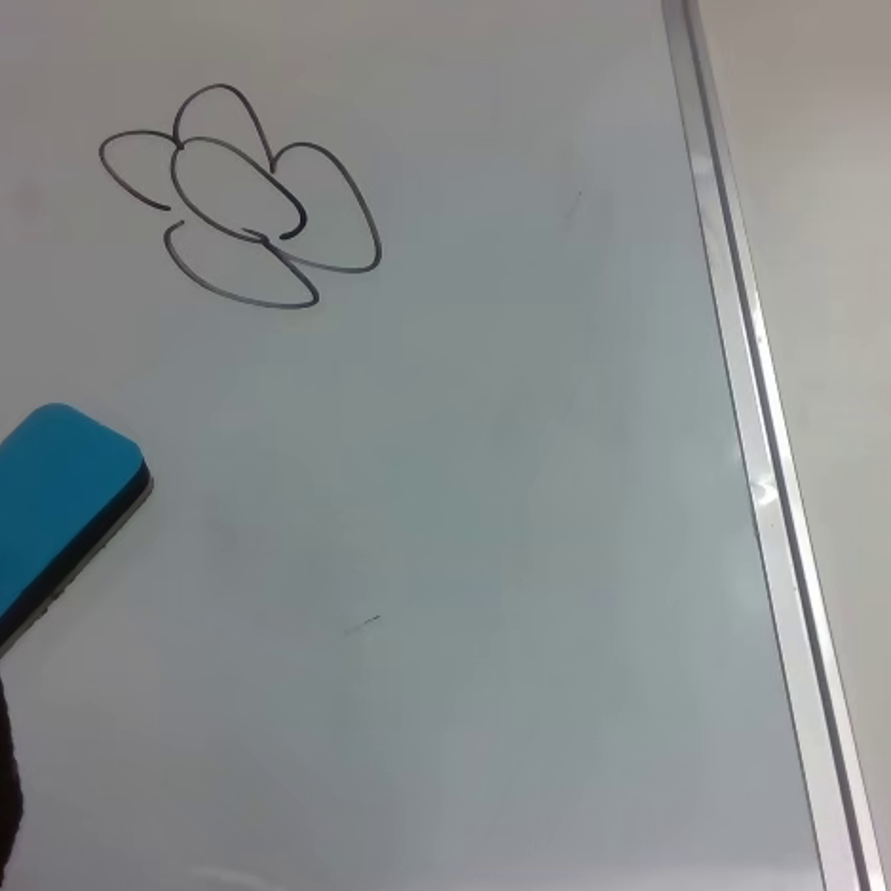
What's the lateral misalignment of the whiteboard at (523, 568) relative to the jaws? right by 2.7 centimetres
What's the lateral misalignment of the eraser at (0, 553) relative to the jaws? left by 15.6 centimetres
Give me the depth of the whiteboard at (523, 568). 42.8 centimetres
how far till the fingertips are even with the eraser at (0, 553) 26.5 centimetres
